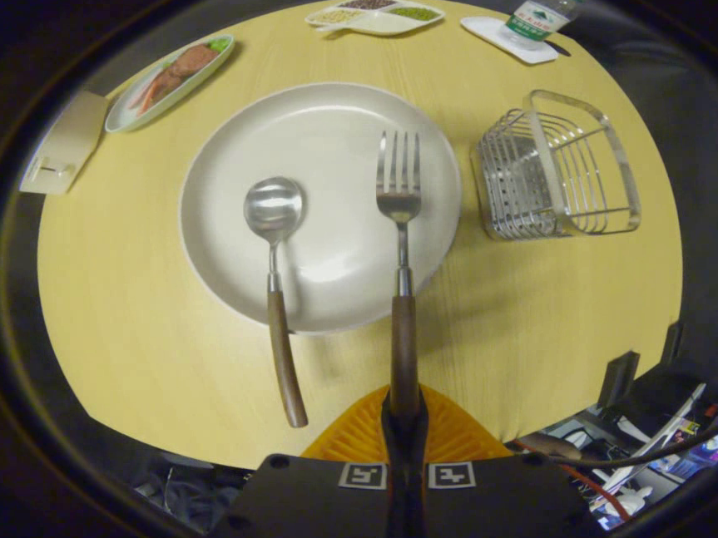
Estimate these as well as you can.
When the point at (526, 104) and the matching spoon @ (274, 227) are compared by camera distance, the farther is the matching spoon @ (274, 227).
Between the point at (283, 351) and the white round plate @ (336, 119), the nearer to the camera turns out to be the point at (283, 351).
The scene depth at the point at (453, 90) is 21 centimetres.
